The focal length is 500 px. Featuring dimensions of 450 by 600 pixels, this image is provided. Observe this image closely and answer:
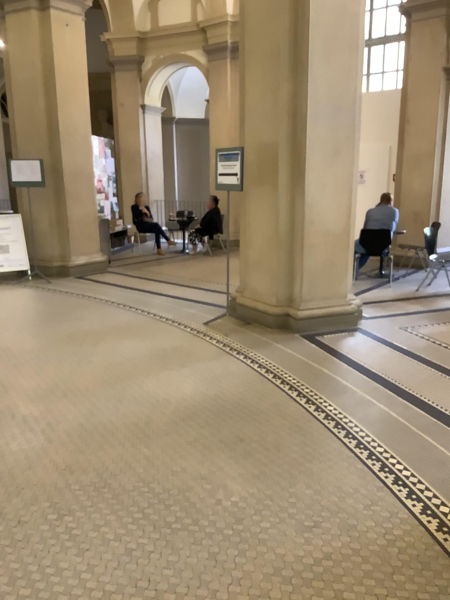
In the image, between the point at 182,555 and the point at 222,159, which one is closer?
the point at 182,555

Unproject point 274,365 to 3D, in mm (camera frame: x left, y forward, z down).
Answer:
(-403, 4203, 562)

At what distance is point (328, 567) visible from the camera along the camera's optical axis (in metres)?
2.04

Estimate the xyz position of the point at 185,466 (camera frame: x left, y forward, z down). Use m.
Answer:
(0.22, 2.75, 0.92)

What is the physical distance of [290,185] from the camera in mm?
4965

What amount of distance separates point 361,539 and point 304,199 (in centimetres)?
332

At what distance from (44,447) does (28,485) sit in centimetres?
37

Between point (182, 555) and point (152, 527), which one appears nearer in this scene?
point (182, 555)

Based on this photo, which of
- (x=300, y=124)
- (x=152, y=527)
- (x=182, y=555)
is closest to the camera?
(x=182, y=555)

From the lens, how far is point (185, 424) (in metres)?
3.22

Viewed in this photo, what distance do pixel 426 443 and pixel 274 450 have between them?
35.6 inches

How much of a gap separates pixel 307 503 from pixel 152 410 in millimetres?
1350

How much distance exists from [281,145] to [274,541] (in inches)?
149

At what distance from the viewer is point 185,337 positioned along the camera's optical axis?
489cm

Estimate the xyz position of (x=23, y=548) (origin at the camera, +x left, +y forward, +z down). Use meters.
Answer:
(0.87, 2.17, 1.08)

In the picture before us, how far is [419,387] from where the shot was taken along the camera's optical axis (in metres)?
3.75

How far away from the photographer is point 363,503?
243cm

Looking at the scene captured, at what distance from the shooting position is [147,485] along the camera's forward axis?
2586 mm

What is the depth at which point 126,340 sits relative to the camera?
15.8 feet

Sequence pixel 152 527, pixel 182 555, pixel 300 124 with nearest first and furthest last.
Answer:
1. pixel 182 555
2. pixel 152 527
3. pixel 300 124

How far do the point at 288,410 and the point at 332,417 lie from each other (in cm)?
30

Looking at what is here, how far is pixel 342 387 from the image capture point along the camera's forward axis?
3.76 metres

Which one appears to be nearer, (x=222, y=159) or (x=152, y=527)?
(x=152, y=527)
